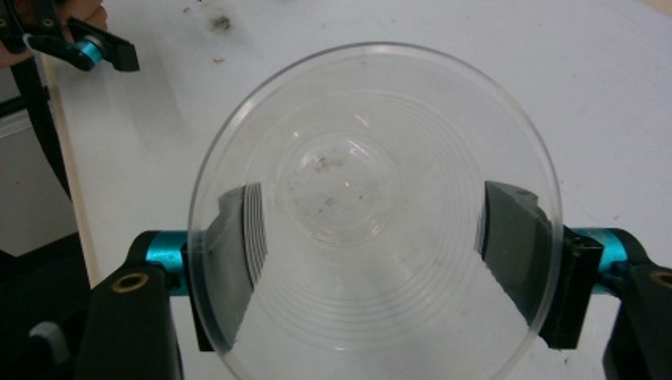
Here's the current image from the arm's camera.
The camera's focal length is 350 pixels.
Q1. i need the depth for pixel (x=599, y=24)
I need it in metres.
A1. Around 0.30 metres.

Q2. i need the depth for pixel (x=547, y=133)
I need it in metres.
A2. Around 0.25 metres.

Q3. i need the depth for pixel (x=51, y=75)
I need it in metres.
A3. Around 0.34 metres.

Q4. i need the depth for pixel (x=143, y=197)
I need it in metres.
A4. Around 0.26 metres.

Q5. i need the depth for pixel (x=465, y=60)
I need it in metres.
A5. Around 0.30 metres.

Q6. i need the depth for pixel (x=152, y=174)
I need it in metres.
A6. Around 0.27 metres.

